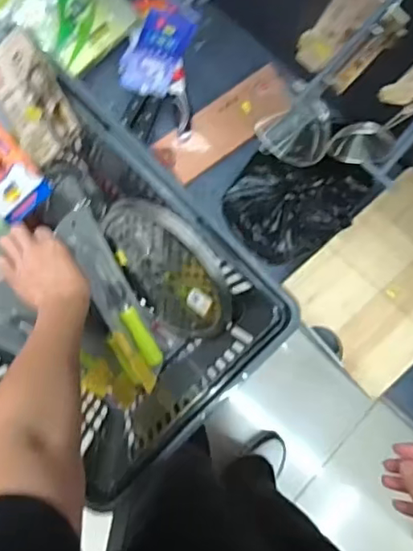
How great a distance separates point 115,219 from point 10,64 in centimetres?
26.9

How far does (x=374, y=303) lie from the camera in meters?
1.319

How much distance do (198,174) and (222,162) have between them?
0.195 ft

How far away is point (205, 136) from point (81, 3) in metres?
0.397

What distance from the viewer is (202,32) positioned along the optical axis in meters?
1.310

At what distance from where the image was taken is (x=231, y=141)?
1.247 m

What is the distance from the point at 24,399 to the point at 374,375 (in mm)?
1029

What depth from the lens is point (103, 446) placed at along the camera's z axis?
0.739 meters

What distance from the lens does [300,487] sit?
61.20 inches

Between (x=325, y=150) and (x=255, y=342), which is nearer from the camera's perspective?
(x=255, y=342)

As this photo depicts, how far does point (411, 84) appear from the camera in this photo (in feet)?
2.140

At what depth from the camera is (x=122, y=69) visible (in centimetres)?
125.5

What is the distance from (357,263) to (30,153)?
0.851 m

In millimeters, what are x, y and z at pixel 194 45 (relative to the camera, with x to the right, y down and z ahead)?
(-34, -540, 1308)

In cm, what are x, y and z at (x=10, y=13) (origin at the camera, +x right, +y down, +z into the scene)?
(-43.9, -58.5, 121.4)

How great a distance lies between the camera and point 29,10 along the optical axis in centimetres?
121.7

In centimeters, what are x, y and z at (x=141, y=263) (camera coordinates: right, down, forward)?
(-9.7, -1.9, 81.4)

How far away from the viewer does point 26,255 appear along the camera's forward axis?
652mm

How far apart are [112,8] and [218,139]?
378 mm
